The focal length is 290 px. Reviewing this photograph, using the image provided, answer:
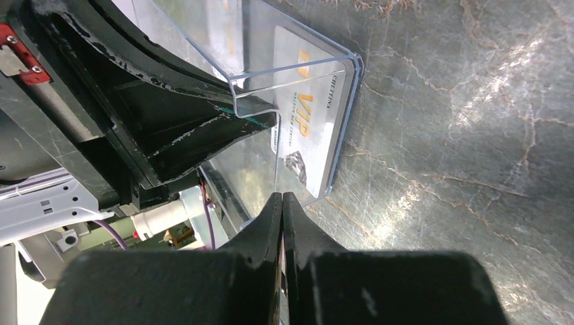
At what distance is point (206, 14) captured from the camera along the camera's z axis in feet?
0.88

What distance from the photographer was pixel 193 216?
2.781 ft

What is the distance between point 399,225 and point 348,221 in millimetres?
40

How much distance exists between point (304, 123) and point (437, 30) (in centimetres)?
8.5

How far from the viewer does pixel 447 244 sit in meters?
0.12

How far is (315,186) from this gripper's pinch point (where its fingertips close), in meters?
0.04

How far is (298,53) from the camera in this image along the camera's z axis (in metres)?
0.15

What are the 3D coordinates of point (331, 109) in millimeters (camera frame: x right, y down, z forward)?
(23, -27, 145)

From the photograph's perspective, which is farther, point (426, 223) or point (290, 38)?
point (290, 38)

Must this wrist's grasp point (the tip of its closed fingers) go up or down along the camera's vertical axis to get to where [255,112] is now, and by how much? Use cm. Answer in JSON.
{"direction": "up", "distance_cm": 4.8}

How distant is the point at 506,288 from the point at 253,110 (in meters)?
0.14

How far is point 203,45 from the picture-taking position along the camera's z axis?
300mm

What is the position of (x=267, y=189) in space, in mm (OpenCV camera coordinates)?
(-17, 25, 281)

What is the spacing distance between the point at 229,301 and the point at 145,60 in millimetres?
128

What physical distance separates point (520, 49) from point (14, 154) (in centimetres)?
18.3

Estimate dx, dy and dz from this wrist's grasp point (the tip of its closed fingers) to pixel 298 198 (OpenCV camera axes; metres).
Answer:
(0.011, 0.009, 0.076)

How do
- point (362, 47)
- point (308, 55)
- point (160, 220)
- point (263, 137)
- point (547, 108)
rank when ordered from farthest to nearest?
point (160, 220) → point (263, 137) → point (308, 55) → point (362, 47) → point (547, 108)

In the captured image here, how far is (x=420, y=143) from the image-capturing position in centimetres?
11.6

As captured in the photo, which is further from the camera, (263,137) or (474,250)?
(263,137)

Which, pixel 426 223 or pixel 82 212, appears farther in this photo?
pixel 82 212

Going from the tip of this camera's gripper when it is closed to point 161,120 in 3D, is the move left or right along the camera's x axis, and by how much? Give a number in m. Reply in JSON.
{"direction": "left", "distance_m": 0.064}

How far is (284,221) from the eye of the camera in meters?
0.10

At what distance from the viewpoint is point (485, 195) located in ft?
0.33

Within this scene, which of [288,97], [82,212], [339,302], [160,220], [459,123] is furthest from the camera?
[160,220]

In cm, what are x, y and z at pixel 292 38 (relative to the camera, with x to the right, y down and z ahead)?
(0.3, -6.6, 15.4)

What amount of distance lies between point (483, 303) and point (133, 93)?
0.486 ft

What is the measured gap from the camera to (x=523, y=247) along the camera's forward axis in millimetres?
95
